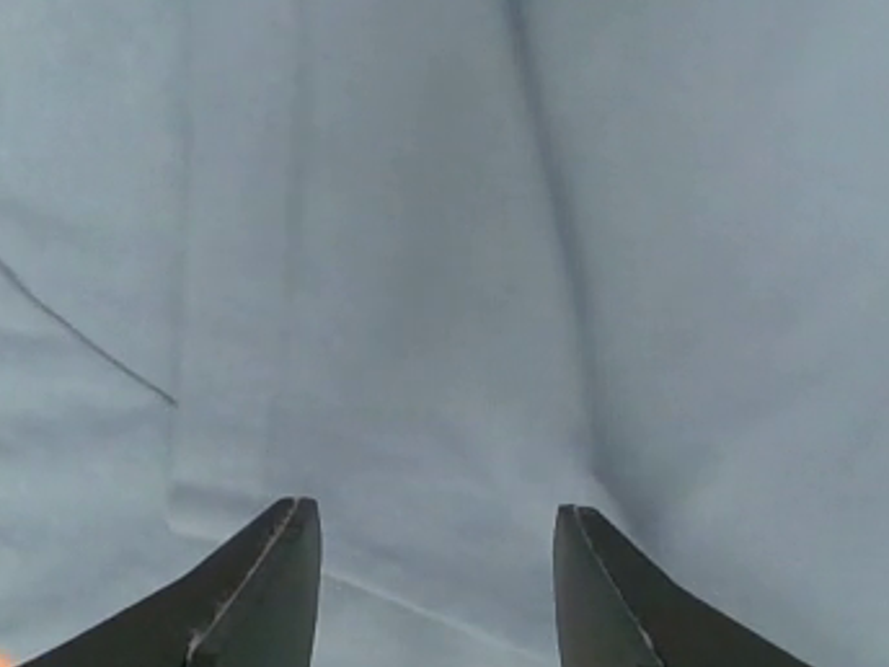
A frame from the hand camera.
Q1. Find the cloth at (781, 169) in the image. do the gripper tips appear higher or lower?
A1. lower

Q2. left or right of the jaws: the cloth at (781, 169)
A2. right

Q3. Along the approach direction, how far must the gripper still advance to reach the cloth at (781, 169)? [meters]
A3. 0.095

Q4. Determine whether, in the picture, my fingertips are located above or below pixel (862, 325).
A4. below

